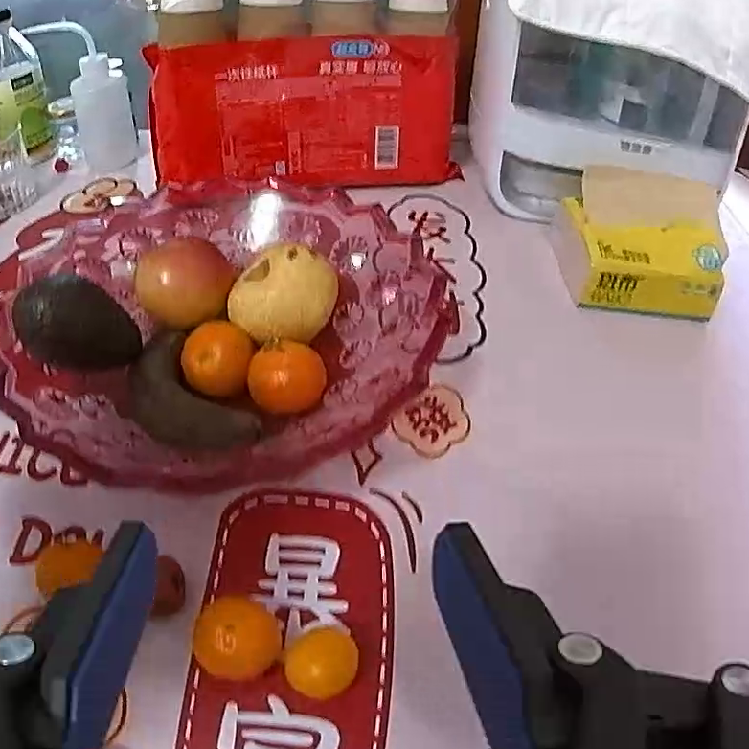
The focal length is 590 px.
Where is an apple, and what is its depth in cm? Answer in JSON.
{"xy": [185, 283], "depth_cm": 36.0}
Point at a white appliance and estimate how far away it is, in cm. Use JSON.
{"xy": [609, 77], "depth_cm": 38.6}
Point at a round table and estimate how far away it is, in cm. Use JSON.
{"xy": [628, 488], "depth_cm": 31.2}
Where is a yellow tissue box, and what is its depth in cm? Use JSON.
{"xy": [643, 259], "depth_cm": 38.5}
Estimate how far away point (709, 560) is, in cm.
27.3
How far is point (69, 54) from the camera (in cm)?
56.3
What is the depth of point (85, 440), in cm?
28.3
